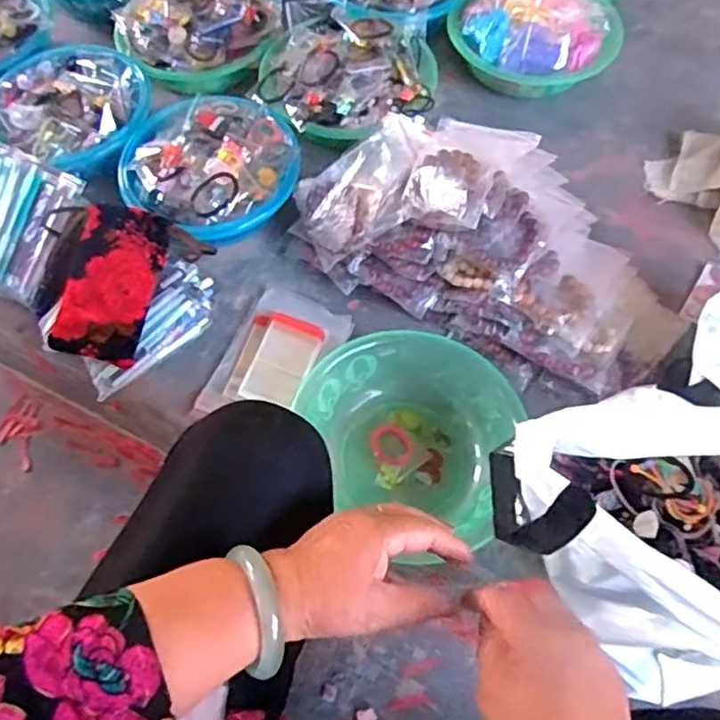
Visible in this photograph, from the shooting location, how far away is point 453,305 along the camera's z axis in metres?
0.761

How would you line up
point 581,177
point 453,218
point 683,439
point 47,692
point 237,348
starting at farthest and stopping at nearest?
point 581,177 > point 237,348 > point 453,218 > point 683,439 > point 47,692

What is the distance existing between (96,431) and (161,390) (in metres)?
0.214

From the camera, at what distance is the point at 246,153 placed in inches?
31.14

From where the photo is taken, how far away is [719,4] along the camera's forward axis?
1.088 m

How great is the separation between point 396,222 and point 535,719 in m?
0.531

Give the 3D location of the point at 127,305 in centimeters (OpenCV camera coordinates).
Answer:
(-25.8, -6.1, 70.3)

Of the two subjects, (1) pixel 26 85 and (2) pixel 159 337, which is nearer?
(2) pixel 159 337

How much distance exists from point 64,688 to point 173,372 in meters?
0.457

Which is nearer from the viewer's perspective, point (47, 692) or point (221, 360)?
point (47, 692)

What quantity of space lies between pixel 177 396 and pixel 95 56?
1.584 feet

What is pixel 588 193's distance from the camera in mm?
883

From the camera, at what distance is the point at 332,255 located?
775mm

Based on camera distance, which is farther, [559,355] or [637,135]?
[637,135]

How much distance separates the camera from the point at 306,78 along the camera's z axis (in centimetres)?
85.1

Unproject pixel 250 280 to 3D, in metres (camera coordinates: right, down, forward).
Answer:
(-0.136, -0.099, 0.796)

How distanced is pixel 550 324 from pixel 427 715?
18.48 inches

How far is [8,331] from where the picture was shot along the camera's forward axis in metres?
0.774

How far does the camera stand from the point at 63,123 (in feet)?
2.630

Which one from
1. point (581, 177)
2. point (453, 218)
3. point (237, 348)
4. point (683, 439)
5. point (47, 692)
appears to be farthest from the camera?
point (581, 177)

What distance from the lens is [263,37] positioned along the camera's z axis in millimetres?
900

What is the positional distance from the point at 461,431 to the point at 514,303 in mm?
150

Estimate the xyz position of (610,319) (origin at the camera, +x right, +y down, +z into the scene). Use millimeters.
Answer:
(278, -46, 750)
